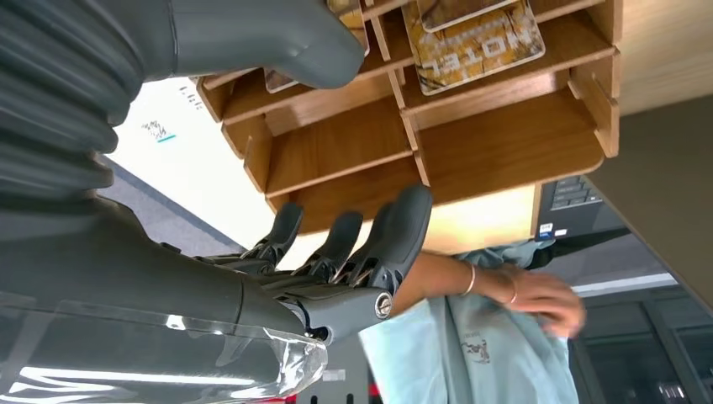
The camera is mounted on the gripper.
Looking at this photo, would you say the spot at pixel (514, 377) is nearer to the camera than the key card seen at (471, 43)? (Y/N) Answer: N
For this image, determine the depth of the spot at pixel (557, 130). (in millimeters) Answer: It's about 216 millimeters away.
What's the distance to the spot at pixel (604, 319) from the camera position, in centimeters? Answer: About 318.3 centimeters.
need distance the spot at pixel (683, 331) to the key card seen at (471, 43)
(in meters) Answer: Around 4.145 meters, point to point.
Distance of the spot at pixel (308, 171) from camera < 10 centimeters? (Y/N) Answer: N
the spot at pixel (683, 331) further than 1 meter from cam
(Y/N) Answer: Y
